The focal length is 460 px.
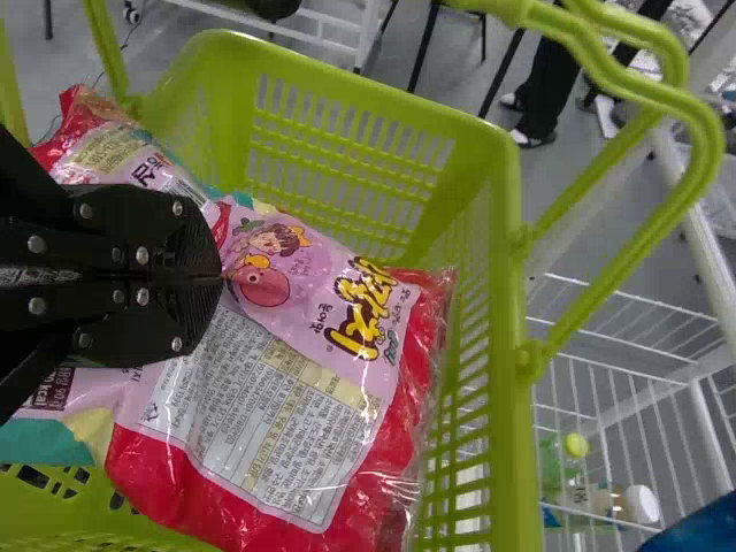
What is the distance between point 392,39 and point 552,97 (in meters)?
0.866

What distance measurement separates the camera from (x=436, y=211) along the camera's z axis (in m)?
0.415

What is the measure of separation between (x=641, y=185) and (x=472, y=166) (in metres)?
1.980

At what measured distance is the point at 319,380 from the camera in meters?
0.203

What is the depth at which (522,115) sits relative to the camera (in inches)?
83.71

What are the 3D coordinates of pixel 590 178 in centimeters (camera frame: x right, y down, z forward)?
(10.8, -4.7, 22.3)

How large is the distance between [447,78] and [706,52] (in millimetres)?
2058

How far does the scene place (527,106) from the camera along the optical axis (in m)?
2.012

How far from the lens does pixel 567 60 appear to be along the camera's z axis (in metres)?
1.790

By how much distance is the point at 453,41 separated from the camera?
7.846 feet

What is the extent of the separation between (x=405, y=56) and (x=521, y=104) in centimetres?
60.2

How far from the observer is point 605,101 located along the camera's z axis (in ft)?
7.657

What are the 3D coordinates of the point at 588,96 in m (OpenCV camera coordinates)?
(1.099, -0.909, 2.299)

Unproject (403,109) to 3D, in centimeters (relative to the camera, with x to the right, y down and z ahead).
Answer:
(2.4, -13.1, 36.1)

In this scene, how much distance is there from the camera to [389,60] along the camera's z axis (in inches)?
84.37

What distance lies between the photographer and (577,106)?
2.292 metres

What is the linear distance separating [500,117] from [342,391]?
2143 mm
